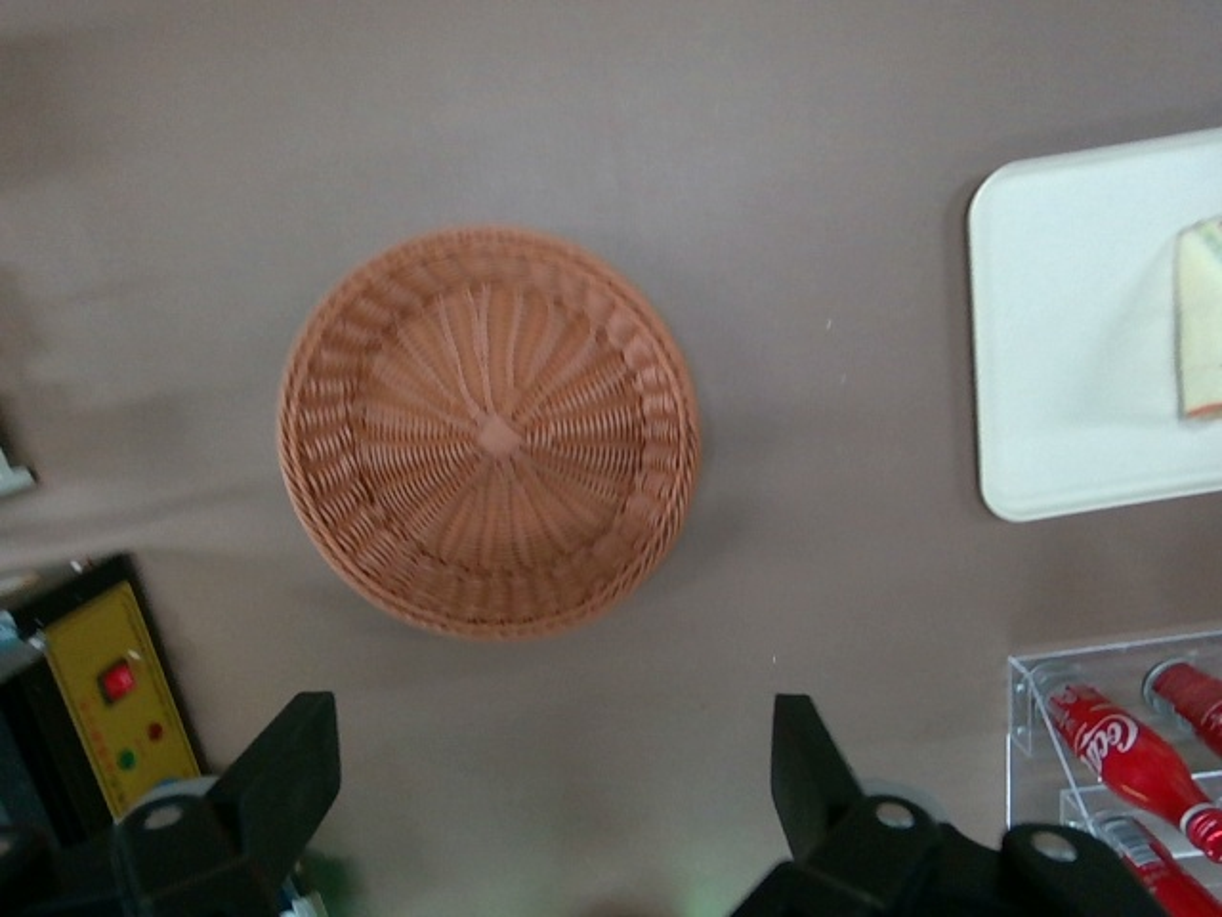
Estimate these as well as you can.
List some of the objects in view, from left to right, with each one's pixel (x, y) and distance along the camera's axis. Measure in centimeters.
- yellow black control box: [92, 719], 51.4 cm
- round wicker basket: [485, 432], 55.2 cm
- clear plastic container: [1047, 782], 64.3 cm
- white tray: [1072, 255], 53.9 cm
- red coca-cola bottle: [1125, 828], 54.2 cm
- red coca-cola bottle: [1127, 755], 51.0 cm

